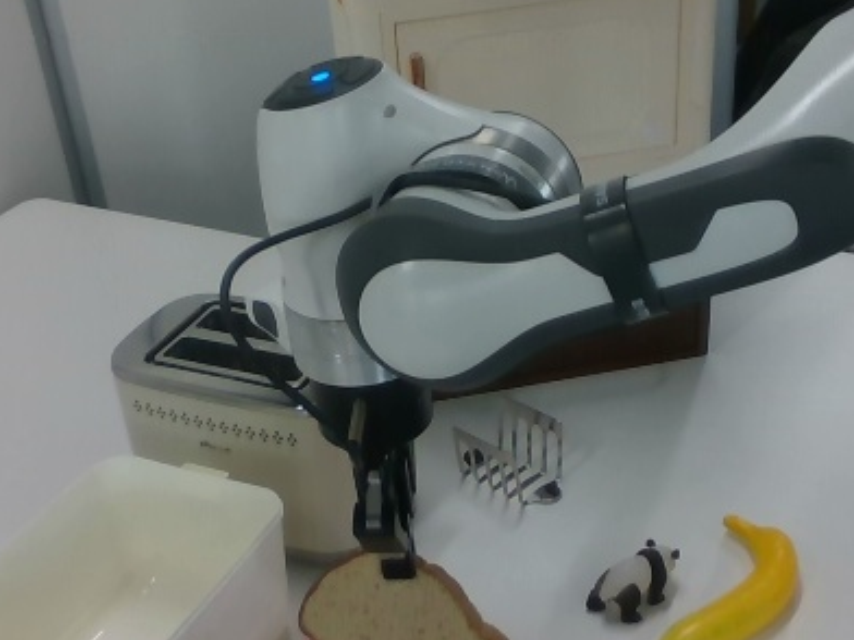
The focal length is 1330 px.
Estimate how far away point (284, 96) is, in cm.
70.6
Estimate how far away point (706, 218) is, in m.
0.585
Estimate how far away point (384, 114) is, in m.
0.700
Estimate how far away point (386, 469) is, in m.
0.822
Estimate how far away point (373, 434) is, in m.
0.807
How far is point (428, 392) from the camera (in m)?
0.825
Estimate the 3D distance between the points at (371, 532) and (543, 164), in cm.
25.8
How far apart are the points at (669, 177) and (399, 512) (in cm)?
34.8
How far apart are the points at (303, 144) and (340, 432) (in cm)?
19.4
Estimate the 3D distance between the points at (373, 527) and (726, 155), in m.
0.341
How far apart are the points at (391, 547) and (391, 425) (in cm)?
9.8
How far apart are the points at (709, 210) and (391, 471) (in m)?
0.313
